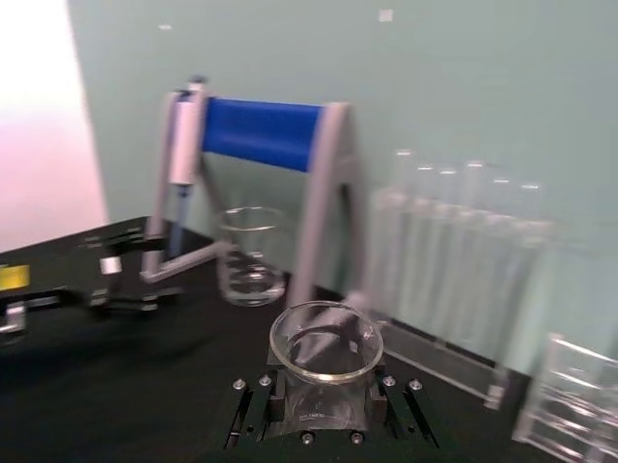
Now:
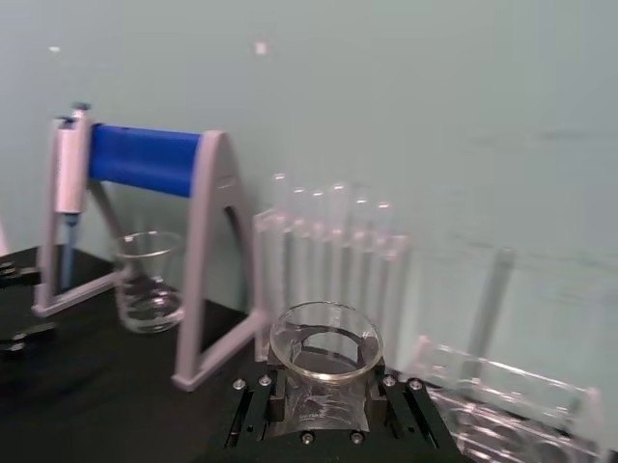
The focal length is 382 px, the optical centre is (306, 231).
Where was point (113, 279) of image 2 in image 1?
[214, 250]
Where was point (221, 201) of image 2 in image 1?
[339, 177]
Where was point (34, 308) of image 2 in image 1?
[142, 273]
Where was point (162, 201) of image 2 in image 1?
[262, 177]
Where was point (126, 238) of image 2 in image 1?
[228, 212]
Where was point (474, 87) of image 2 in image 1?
out of view
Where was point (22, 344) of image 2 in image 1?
[155, 305]
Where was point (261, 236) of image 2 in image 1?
[377, 215]
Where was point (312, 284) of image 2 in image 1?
[422, 269]
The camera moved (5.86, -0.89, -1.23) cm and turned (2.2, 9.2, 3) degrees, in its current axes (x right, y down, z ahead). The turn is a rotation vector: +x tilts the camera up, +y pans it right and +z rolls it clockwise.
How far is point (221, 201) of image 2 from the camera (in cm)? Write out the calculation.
Same point in image 1: (339, 177)
Lens distortion: small
Corrected for the turn = (339, 177) rotated by (-2.2, -9.2, -3) degrees = (275, 192)
Shift in x = 275 - 221 = 54 px
Pixels from centre = 275 - 306 = -31 px
Depth = (focal length * move right - pixels from centre * move ahead) / shift = (382 * 5.86 - (-31) * (-1.23)) / 54 = (2238.52 - 38.13) / 54 = 2200.39 / 54 = 40.7 cm
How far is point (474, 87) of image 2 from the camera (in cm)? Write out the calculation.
Same point in image 1: out of view, so can't triangulate
Depth ~ 32.8 cm
